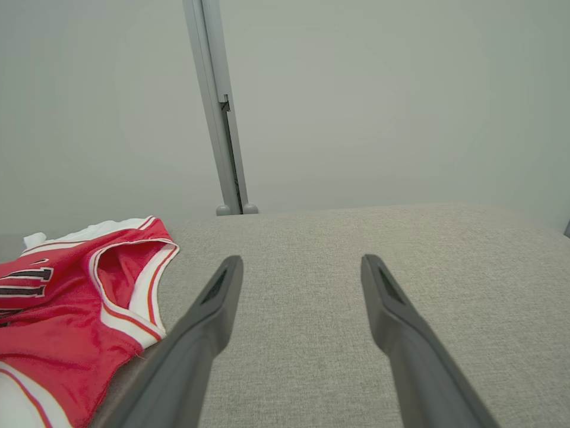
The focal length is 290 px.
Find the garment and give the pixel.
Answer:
(35, 308)

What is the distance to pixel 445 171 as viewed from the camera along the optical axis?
74.6cm

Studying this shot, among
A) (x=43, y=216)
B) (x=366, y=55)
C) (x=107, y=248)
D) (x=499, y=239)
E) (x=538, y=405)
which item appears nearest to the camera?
(x=538, y=405)

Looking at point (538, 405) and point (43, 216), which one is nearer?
point (538, 405)

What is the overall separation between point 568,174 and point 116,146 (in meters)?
1.168

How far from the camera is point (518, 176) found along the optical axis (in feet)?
2.452

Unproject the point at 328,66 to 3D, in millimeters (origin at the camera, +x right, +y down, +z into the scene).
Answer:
(93, -316, 649)

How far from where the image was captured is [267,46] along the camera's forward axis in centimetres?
63.6

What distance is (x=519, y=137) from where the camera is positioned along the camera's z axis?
27.76 inches

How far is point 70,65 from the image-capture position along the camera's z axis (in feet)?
2.135

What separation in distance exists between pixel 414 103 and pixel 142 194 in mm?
702

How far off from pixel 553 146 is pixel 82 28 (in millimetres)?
1116

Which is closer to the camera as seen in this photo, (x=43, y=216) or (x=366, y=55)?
(x=366, y=55)

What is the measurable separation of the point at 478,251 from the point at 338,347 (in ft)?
0.693

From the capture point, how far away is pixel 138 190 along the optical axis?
0.772m

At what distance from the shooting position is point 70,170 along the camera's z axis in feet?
2.458

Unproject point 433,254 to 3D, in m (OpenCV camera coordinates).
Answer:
(0.162, 0.045, 0.309)

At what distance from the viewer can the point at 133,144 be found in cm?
72.3
